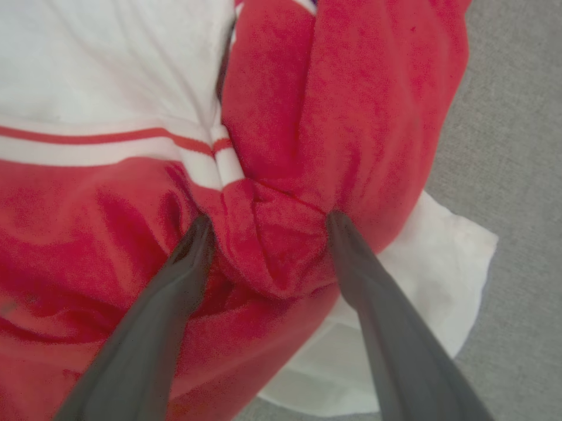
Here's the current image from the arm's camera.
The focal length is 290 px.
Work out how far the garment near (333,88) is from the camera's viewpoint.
103 mm.
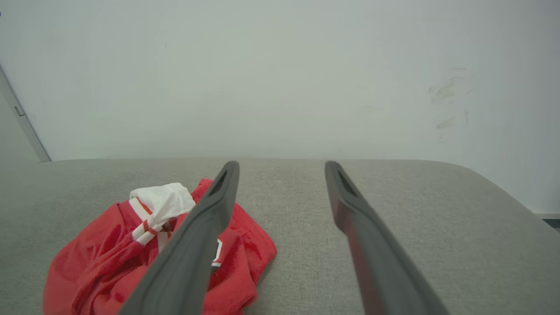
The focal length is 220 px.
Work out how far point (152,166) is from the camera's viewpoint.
458 mm.
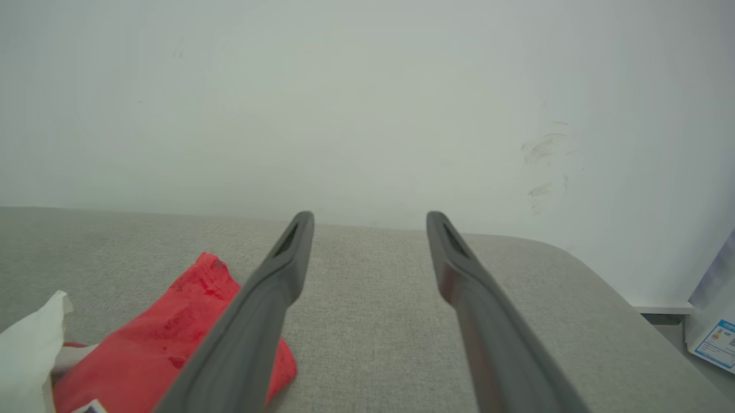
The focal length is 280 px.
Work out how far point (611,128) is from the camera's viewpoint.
540 mm.
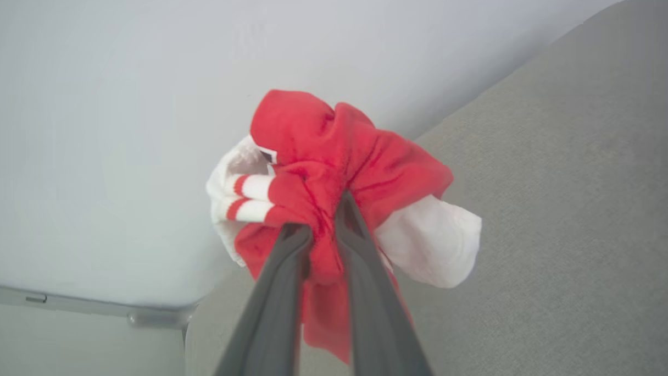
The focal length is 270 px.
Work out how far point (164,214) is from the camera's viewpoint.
534 mm.
